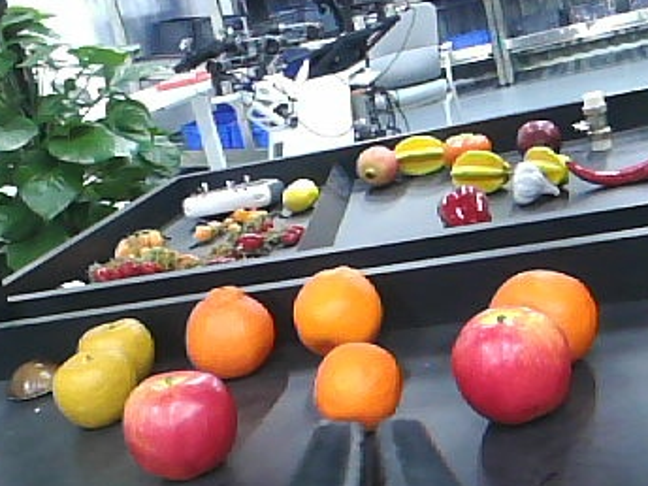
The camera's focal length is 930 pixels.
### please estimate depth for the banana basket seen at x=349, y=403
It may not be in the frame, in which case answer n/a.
n/a

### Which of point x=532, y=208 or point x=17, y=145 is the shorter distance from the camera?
Point x=532, y=208.

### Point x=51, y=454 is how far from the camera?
907 mm.

